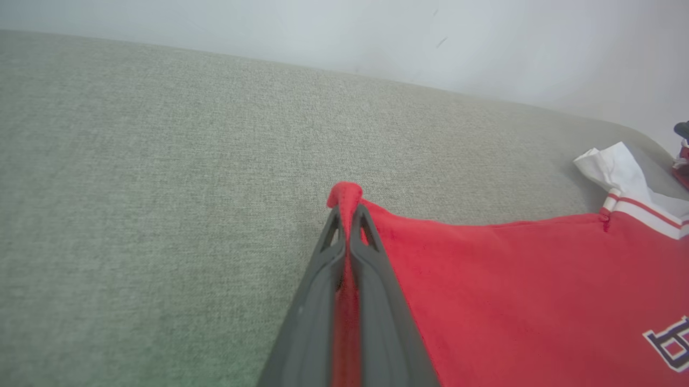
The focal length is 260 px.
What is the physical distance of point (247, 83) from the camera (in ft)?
0.68

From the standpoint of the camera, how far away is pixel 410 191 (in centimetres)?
18.0

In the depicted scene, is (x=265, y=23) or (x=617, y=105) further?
(x=617, y=105)

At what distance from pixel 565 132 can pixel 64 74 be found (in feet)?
1.73

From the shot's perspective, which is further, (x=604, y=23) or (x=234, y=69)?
(x=604, y=23)

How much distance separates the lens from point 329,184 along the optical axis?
163 millimetres

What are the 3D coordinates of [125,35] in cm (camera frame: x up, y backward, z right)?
(21.8, -31.4, -28.3)

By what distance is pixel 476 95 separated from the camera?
0.50 metres

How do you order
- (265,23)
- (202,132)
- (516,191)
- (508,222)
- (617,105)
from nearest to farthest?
(202,132) → (508,222) → (516,191) → (265,23) → (617,105)

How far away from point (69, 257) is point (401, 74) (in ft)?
1.52

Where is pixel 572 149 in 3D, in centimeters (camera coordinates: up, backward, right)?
(7.0, -31.5, 28.5)

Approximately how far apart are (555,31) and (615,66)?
211 millimetres

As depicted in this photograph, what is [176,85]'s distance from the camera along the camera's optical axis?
183mm

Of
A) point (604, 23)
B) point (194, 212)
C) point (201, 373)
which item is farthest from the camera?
point (604, 23)

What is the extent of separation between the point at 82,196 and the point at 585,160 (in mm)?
376

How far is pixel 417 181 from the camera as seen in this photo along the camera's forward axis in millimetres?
188

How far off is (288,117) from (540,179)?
237mm

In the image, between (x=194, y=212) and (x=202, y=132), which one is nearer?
(x=194, y=212)

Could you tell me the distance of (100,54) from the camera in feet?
0.61

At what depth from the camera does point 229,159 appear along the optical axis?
15.3cm

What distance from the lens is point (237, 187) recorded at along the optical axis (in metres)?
0.14

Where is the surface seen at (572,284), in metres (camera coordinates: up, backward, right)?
(-0.051, -0.159, 0.145)

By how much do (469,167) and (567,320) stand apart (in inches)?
5.00
